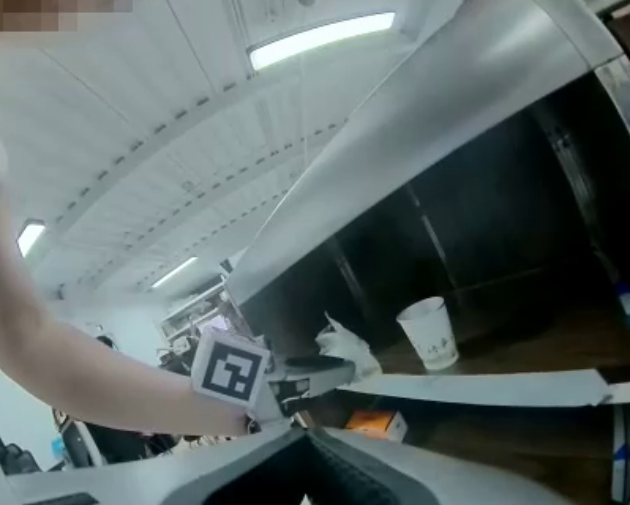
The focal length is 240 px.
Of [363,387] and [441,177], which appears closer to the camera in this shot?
[363,387]

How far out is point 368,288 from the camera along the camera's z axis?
0.822m

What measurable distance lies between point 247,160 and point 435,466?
11.155ft

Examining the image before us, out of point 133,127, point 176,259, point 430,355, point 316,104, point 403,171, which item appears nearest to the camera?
point 403,171

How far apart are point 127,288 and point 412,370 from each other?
4.890 meters

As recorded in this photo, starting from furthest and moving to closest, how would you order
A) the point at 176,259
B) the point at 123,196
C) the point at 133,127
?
the point at 176,259
the point at 123,196
the point at 133,127

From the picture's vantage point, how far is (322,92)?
8.235 ft

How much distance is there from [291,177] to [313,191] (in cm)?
386.6

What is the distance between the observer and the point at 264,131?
2716mm

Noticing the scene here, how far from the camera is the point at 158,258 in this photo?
3.760m

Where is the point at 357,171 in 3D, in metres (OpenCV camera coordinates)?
(0.039, -0.077, 0.225)

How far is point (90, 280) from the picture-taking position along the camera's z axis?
302.4cm

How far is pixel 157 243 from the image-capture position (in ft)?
10.899

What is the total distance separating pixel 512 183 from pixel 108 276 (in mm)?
4542

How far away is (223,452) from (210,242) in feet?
15.030

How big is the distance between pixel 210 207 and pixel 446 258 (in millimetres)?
3446

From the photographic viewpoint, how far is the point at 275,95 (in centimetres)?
226.2

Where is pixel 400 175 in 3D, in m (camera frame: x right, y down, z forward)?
(0.071, -0.066, 0.198)

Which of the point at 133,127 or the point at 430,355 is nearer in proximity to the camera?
the point at 430,355

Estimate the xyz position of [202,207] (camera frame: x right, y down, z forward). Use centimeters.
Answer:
(-155.7, -67.5, 323.6)

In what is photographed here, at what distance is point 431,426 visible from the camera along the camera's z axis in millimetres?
487

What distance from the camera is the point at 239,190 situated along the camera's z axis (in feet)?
10.969

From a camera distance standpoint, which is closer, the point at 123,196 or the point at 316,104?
the point at 123,196
